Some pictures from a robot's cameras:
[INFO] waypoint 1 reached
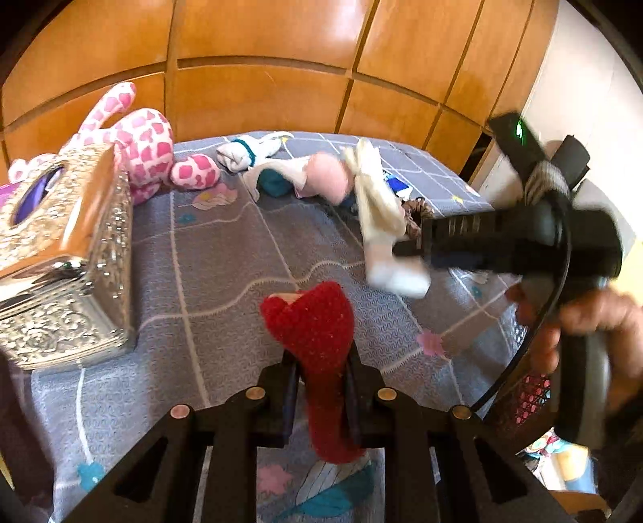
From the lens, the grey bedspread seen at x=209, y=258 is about 20.8 cm away.
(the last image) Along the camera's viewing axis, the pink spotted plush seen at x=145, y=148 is 17.8 cm out.
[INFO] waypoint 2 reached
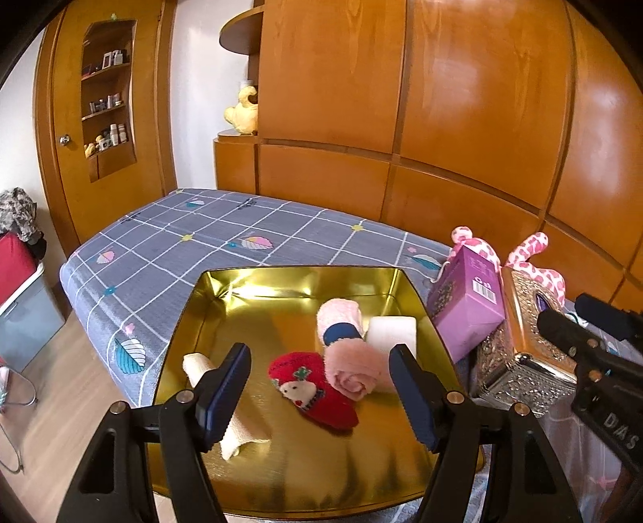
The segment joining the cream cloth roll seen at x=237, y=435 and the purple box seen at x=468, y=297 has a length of 24.7 cm.
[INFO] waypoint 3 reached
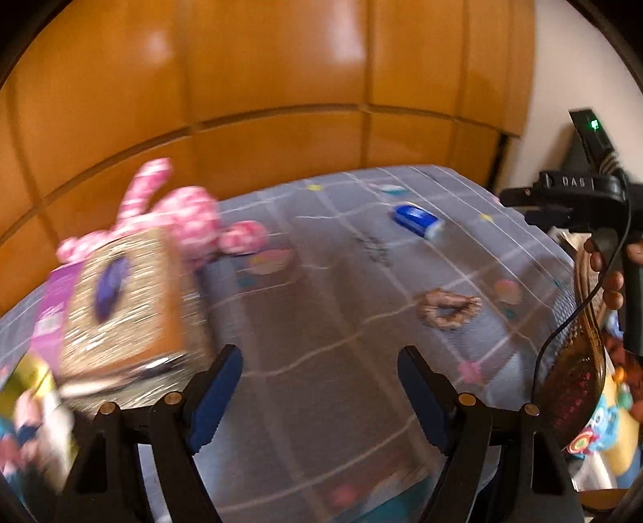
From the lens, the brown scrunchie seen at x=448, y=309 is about 27.0 cm away.
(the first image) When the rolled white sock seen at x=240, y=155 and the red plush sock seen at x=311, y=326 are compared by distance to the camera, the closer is the red plush sock.
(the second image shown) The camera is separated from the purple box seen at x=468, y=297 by 21.7 cm.
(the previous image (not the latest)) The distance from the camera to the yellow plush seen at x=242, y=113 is 65.3 cm.
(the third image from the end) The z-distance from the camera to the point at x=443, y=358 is 19.1 cm.
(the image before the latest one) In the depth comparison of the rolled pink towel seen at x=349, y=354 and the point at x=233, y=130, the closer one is the rolled pink towel seen at x=349, y=354.
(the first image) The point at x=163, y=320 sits 15.6 cm from the camera.
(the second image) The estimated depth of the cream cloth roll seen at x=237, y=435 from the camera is 15.2 cm.
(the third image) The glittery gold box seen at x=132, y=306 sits 13.4 cm from the camera.
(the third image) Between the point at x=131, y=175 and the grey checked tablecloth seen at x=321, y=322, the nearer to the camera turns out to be the grey checked tablecloth seen at x=321, y=322.
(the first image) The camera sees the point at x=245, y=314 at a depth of 18.0 cm.
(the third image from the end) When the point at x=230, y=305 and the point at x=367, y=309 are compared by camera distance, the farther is the point at x=367, y=309.
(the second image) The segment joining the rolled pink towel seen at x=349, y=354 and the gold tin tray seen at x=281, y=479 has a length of 13.5 cm.
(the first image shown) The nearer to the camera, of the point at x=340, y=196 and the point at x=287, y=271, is the point at x=287, y=271.
